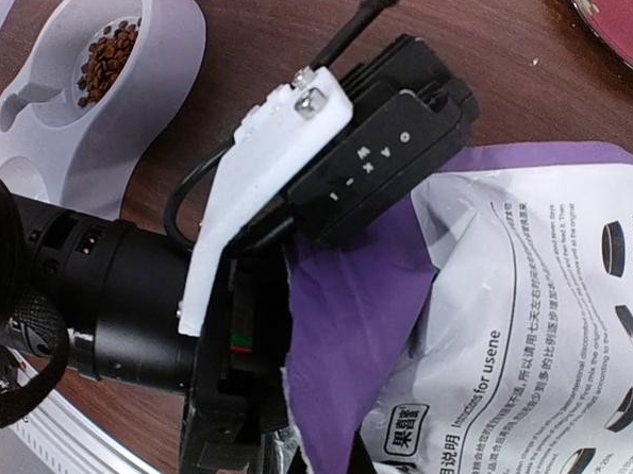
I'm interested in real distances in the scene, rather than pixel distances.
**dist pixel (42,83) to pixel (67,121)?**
5.1cm

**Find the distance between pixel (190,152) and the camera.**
23.5cm

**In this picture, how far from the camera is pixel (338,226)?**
8.3cm

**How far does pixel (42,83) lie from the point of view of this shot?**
22.0cm

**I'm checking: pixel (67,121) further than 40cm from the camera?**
no

